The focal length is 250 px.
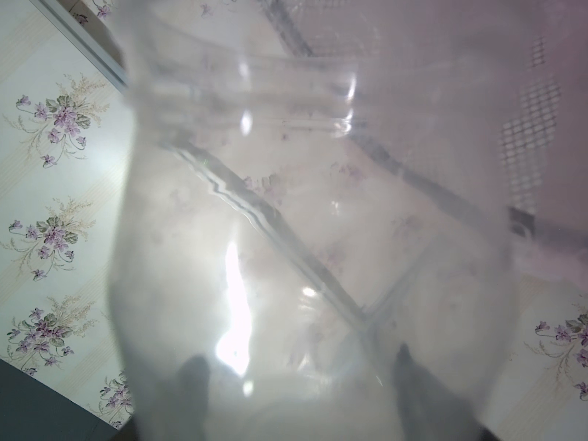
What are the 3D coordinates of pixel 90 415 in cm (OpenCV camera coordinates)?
(-47.6, 42.7, 60.6)

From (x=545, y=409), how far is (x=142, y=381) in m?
0.53

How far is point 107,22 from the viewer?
0.46 metres

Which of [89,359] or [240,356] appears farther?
[89,359]

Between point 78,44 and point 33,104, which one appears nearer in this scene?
point 78,44

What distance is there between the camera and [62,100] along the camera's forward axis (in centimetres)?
46.6

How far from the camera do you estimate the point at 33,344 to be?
0.54 meters

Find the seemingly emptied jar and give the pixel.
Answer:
(299, 229)

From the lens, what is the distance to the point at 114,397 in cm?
59.8

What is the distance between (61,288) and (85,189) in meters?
0.20

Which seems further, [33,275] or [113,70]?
[33,275]

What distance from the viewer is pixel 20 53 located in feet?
1.45

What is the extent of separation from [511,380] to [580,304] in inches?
6.59

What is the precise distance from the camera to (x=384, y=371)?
25.3 cm

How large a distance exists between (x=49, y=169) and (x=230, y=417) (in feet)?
2.06

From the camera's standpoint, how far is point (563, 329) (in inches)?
15.46

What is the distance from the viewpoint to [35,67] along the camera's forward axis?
1.472ft

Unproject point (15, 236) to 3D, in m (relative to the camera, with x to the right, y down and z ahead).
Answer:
(-0.534, 0.029, 0.499)
